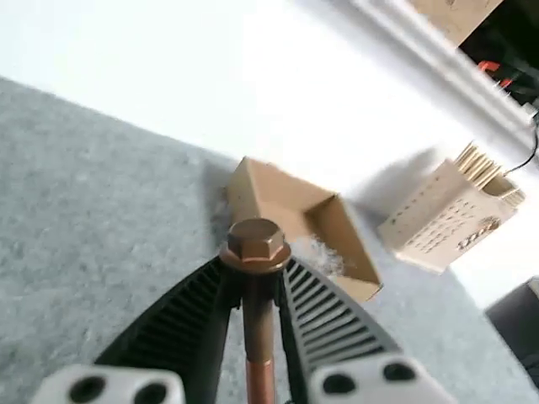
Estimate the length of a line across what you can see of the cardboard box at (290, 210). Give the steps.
Real size ≈ 18.8 cm
Opposite edges: (233, 174), (372, 263)
Size in pixels = √((372 - 233)² + (263 - 174)²) = 165 px
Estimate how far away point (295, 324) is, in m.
0.090
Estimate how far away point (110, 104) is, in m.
0.425
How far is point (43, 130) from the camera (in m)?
0.356
